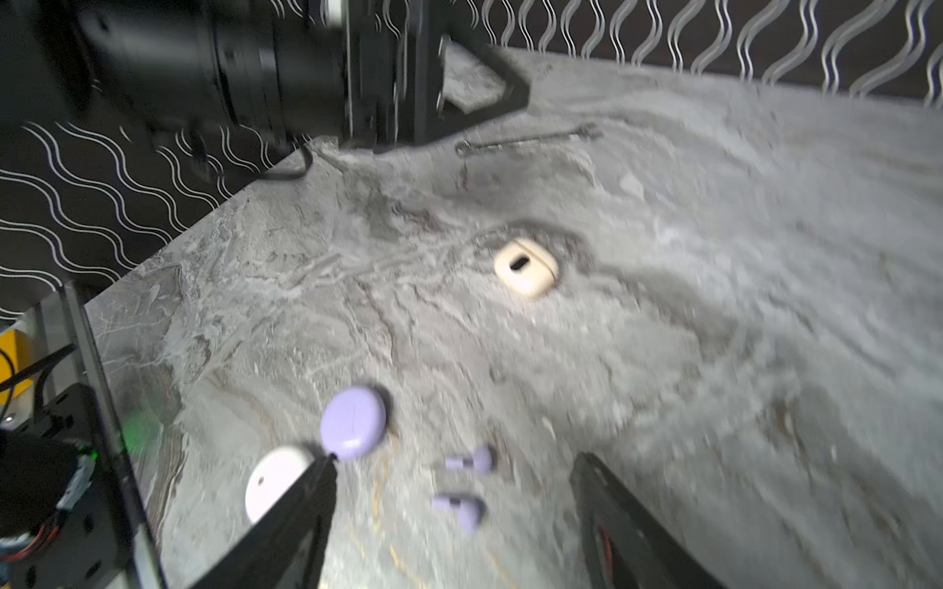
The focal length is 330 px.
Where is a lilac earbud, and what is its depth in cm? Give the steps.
Position in the image: (479, 461)
Opposite edges: (454, 469), (492, 457)
Size in pixels = √((492 - 454)² + (469 - 457)²) = 40 px
Physical size ≈ 2.8 cm
Depth = focal length · physical size / size in pixels = 330 · 2.8 / 40 = 23.1 cm
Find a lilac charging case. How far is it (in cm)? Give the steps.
Position in the image: (355, 414)
Opposite edges: (326, 407), (380, 438)
Size in pixels = √((380 - 326)² + (438 - 407)²) = 62 px
Physical size ≈ 4.7 cm
Depth = focal length · physical size / size in pixels = 330 · 4.7 / 62 = 25.0 cm
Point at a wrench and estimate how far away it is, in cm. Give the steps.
Position in the image: (587, 131)
Opposite edges: (455, 149), (599, 129)
Size in pixels = √((599 - 455)² + (149 - 129)²) = 145 px
Physical size ≈ 18.0 cm
Depth = focal length · physical size / size in pixels = 330 · 18.0 / 145 = 41.0 cm
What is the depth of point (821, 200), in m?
0.287
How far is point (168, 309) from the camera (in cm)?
38.0
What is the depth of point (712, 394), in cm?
22.2
